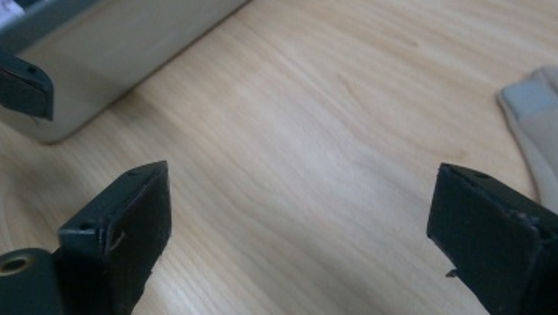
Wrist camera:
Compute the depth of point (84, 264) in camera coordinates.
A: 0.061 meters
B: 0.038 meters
A: 0.061 meters
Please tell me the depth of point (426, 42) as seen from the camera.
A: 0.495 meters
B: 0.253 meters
B: 0.253 meters
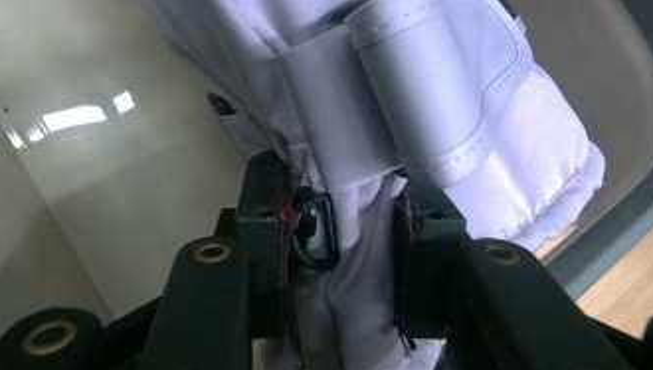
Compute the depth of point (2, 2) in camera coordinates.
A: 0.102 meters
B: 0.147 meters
B: 0.147 meters
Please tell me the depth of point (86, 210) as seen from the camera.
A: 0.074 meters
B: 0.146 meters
B: 0.146 meters
